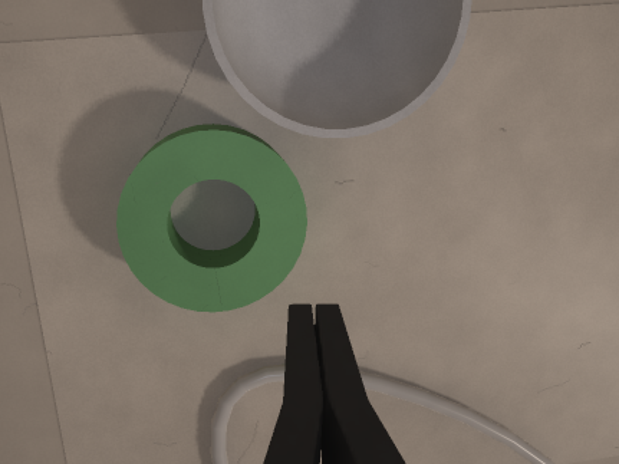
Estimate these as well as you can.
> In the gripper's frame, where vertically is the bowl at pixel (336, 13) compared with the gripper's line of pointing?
5.2 cm up
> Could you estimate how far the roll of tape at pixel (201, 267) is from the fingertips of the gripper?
7.8 cm
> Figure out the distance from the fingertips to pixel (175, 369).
11.6 cm
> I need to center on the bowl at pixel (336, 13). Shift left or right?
right
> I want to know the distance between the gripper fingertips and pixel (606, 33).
17.7 cm
